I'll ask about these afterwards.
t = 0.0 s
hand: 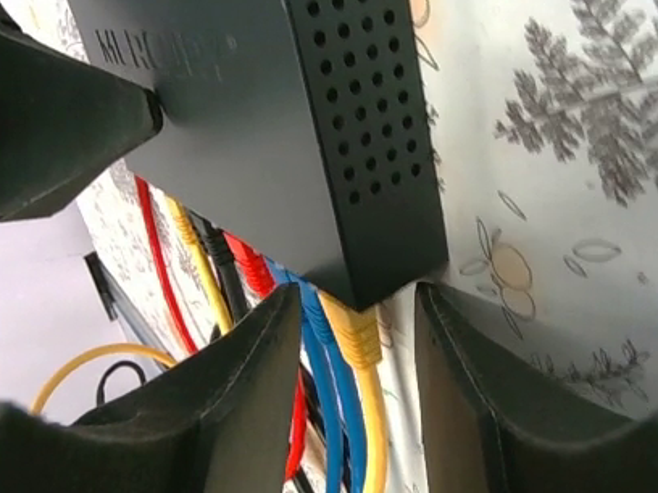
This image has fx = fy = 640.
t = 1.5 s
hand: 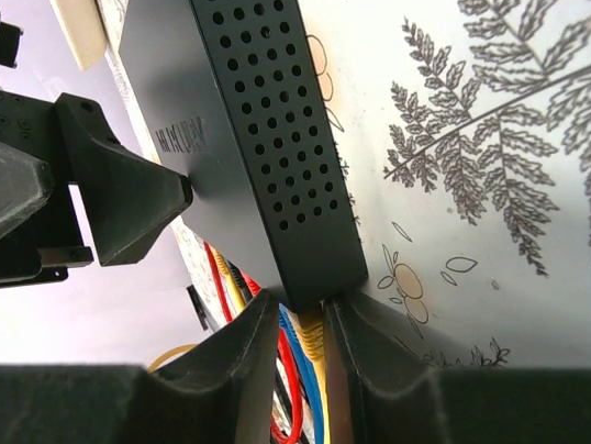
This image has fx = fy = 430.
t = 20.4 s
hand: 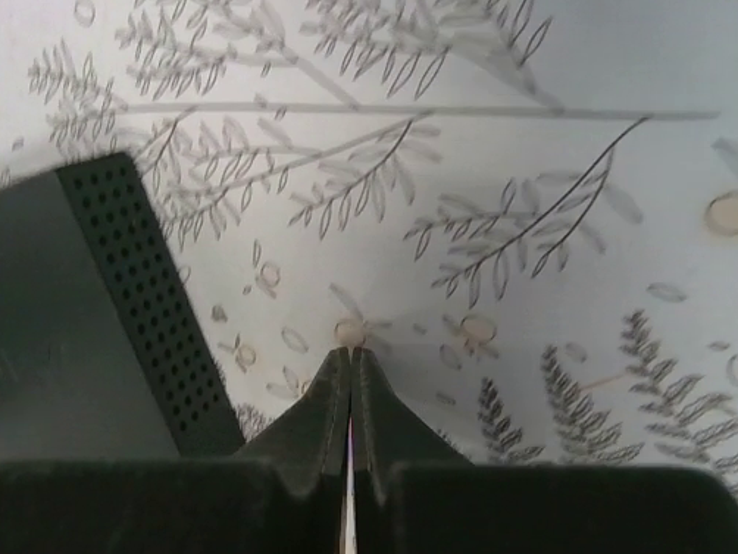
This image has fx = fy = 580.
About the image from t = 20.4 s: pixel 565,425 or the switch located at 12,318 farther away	the switch located at 12,318
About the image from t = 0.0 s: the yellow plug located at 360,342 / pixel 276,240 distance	33mm
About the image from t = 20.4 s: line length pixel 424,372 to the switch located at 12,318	119mm
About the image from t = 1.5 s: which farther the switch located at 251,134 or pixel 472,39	the switch located at 251,134
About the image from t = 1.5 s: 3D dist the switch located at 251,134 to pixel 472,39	55mm
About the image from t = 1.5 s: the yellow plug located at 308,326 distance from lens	131mm
